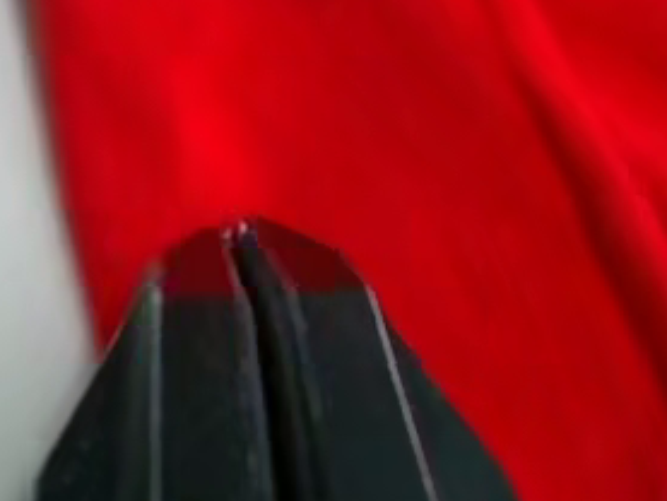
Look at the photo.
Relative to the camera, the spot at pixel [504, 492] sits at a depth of 2.6 in.
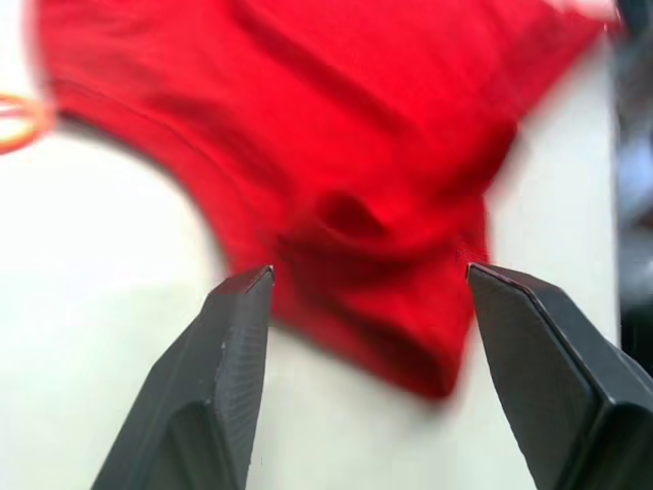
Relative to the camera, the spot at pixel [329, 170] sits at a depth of 7.1 in.
